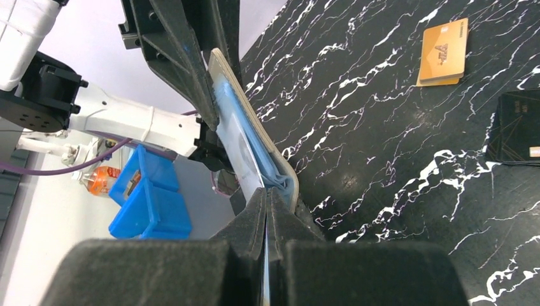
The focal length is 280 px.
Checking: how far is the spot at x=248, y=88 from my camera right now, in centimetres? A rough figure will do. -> ~72 cm
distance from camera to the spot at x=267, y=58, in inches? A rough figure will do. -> ~27 in
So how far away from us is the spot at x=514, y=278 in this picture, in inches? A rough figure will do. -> ~11 in
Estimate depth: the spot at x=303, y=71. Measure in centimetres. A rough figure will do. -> ~59 cm
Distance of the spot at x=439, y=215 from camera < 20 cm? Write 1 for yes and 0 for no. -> 0
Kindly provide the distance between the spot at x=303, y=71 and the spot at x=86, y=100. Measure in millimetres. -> ~402 mm
